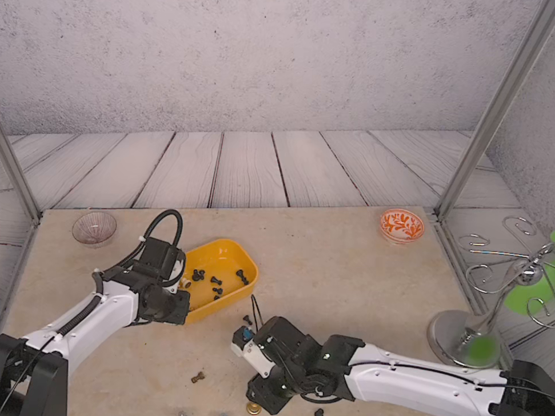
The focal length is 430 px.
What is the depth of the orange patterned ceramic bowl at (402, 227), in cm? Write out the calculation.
Physical size ≈ 11.3 cm
Edges: (379, 227), (424, 227)
Size in pixels = 424 − 379 = 45 px
Distance from the camera = focal length × physical size / size in pixels = 430 × 11.3 / 45 = 108.0 cm
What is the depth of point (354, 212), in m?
1.24
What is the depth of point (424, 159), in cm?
115.0
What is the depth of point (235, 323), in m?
1.01
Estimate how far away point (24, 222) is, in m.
1.25
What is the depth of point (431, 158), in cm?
115.2
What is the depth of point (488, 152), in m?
1.07
